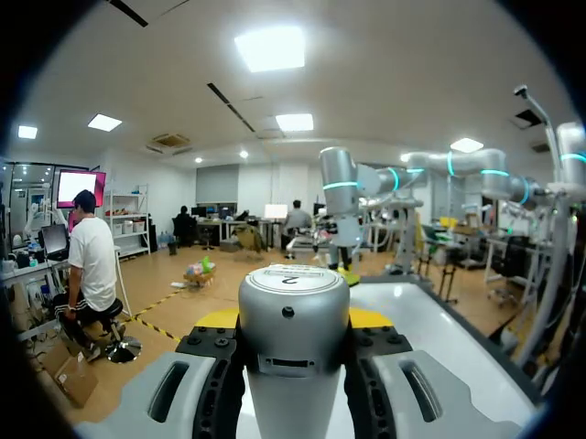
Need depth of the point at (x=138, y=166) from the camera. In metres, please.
3.414 metres

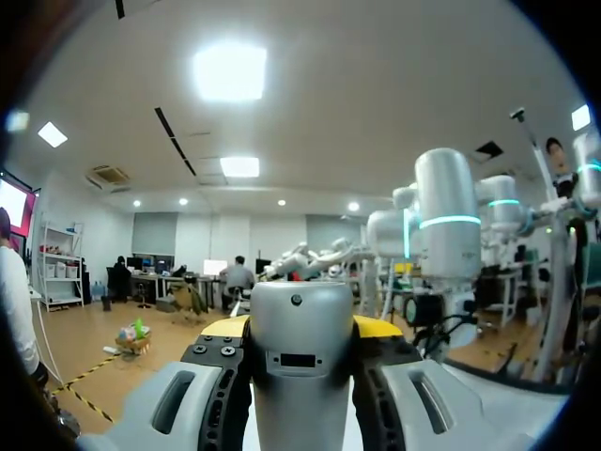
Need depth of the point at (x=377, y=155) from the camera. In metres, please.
2.729 metres

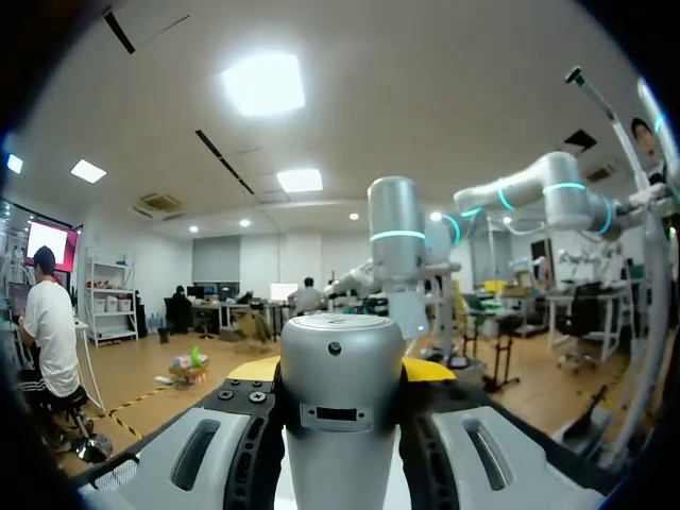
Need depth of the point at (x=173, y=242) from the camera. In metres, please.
4.369 metres

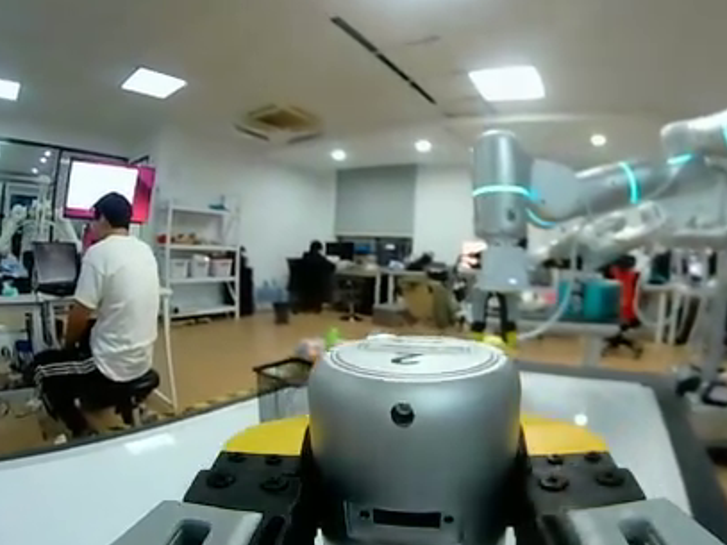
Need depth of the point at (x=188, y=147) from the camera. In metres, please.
4.631 metres

